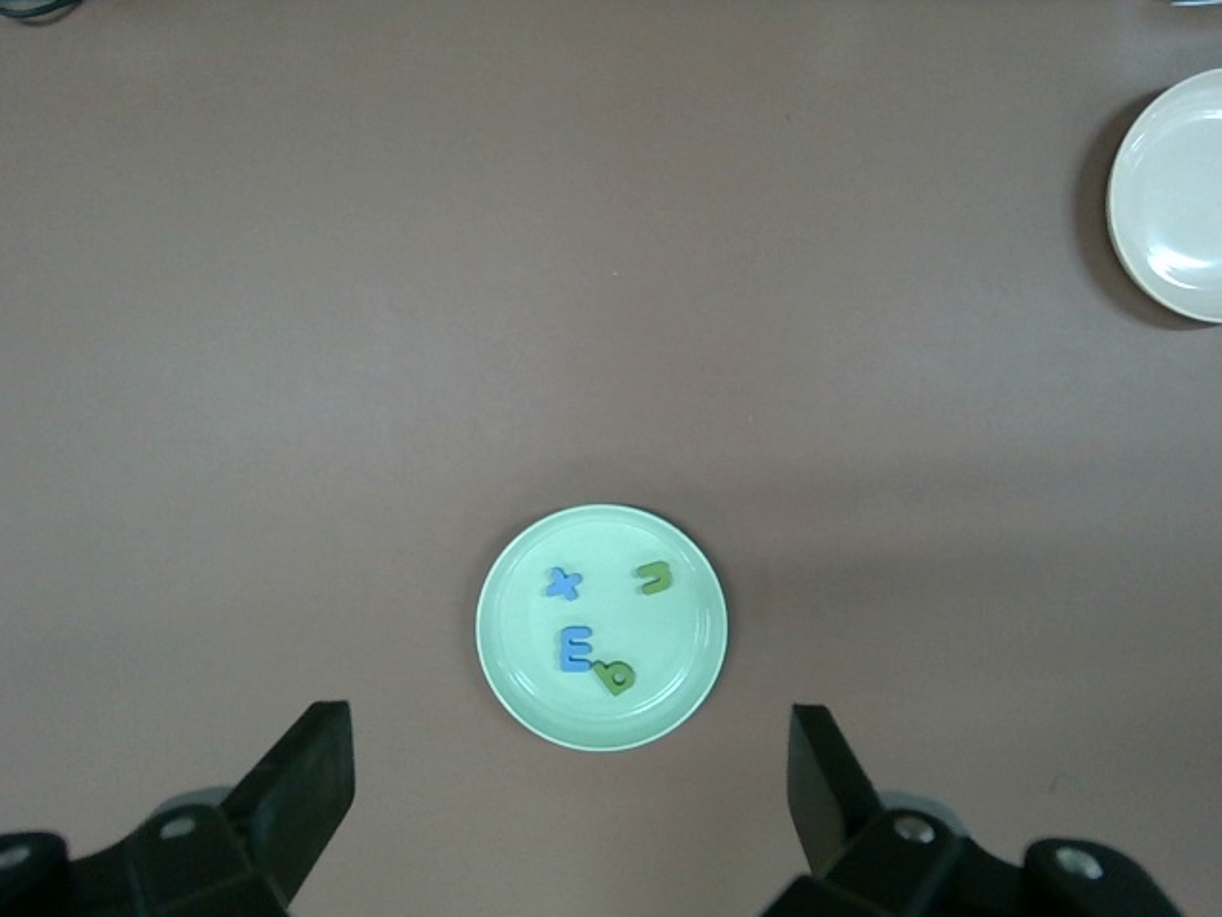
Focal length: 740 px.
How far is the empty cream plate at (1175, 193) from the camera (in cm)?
57.4
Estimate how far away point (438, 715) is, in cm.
61.8
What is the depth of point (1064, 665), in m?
0.627
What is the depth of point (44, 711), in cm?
61.1
